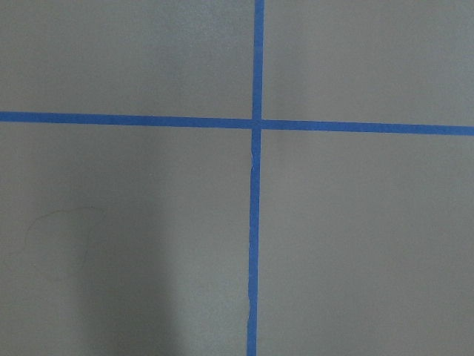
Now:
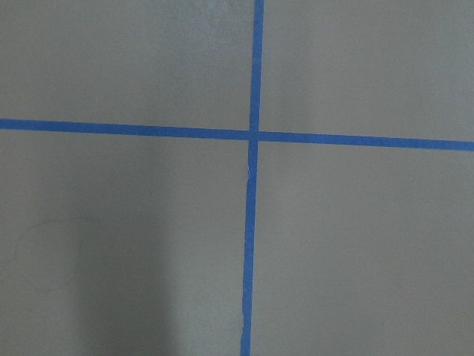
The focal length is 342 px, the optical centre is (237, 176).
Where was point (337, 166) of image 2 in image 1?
[339, 153]
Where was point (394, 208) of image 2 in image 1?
[395, 192]
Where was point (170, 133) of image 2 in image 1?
[174, 123]
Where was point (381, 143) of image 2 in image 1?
[381, 129]
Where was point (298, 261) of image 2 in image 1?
[301, 246]
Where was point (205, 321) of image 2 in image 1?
[212, 306]
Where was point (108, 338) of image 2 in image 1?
[118, 324]
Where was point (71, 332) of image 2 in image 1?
[82, 319]
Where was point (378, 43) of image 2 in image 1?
[378, 29]
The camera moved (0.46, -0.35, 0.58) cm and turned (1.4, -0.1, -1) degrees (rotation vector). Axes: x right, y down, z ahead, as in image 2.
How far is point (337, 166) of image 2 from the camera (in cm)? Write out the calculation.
Same point in image 1: (339, 153)
Lens distortion: small
Corrected for the turn = (339, 153) rotated by (-1.4, 0.1, 1) degrees = (340, 163)
Disparity in x = 340 − 337 = 3 px, too small to triangulate
Estimated depth ≈ 36.2 cm
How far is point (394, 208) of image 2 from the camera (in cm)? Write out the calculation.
Same point in image 1: (395, 192)
Lens distortion: small
Corrected for the turn = (395, 192) rotated by (-1.4, 0.1, 1) degrees = (396, 203)
Disparity in y = 203 − 208 = -5 px, too small to triangulate
Estimated depth ≈ 36.7 cm
